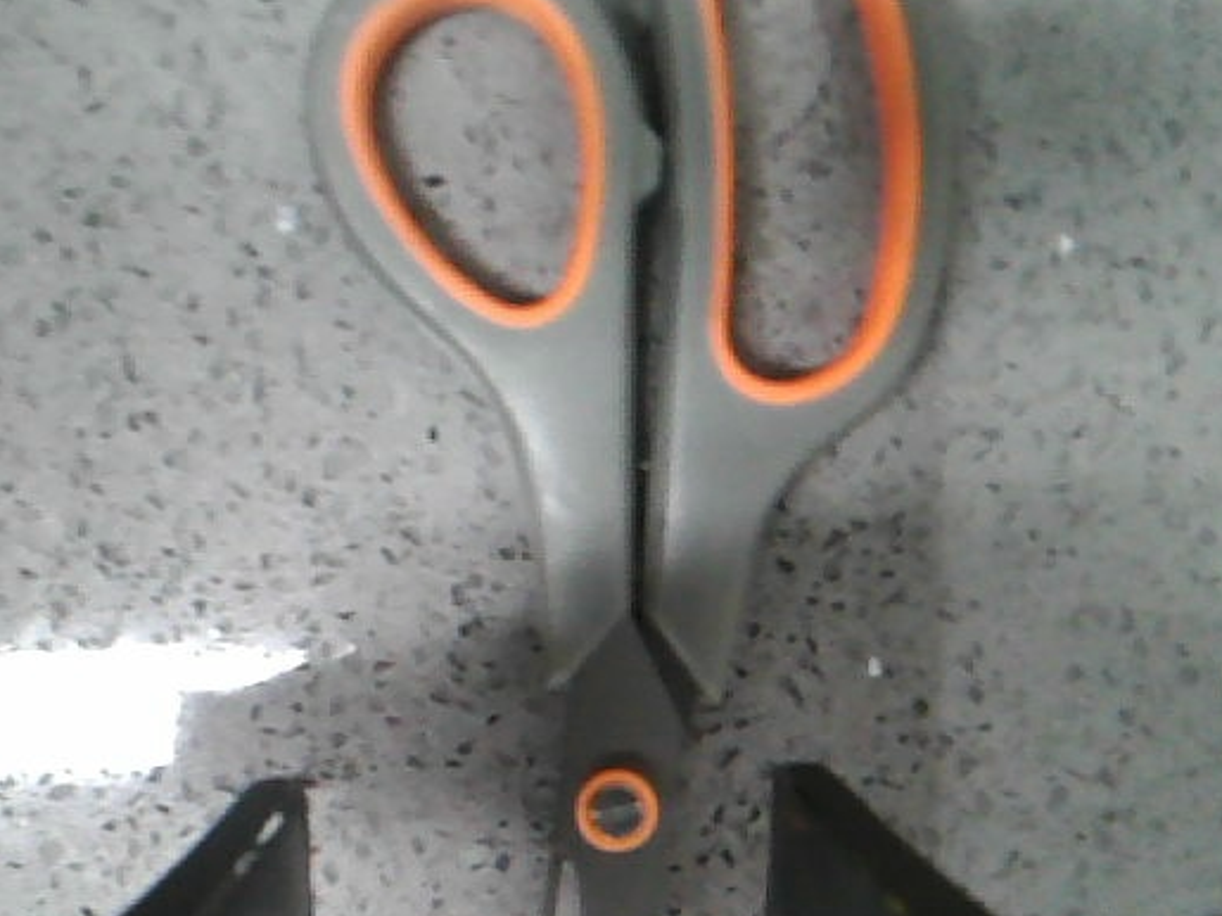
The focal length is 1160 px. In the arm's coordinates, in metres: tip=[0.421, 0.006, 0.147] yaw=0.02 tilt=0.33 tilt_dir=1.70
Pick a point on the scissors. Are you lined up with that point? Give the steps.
Scissors: pixel (658, 456)
Spot straight below the gripper: (551, 777)
Offset right in the image: about 0.015 m
Offset up in the image: about 0.041 m
Image right, in the arm's axes = (cos(yaw), sin(yaw)) = (cos(0.02), sin(0.02)) = (1.000, 0.020)
Image up, in the arm's axes = (-sin(yaw), cos(yaw)) = (-0.020, 1.000)
Move = offset right * image right + offset up * image up = 0.015 * (1.000, 0.020) + 0.041 * (-0.020, 1.000) = (0.014, 0.041) m
Goal = tip + move = (0.421, 0.006) + (0.014, 0.041) = (0.435, 0.047) m
Distance to move = sqrt(0.014^2 + 0.041^2) = 0.043 m
Lined up (within 0.02 m)? 0.043 >= 0.02, so no
